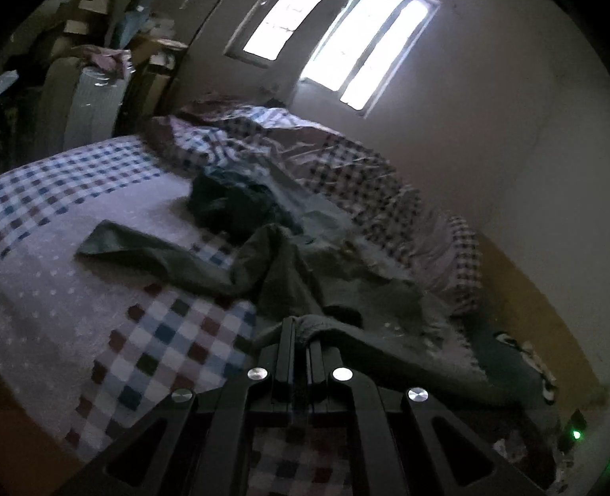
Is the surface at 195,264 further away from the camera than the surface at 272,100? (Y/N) N.
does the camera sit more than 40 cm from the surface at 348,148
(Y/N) Y.
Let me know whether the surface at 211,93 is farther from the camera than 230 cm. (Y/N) N.
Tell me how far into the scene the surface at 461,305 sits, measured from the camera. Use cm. 86.4 cm.
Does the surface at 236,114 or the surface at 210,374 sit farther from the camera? The surface at 236,114.
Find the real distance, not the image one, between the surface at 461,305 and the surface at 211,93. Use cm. 158.6 cm.
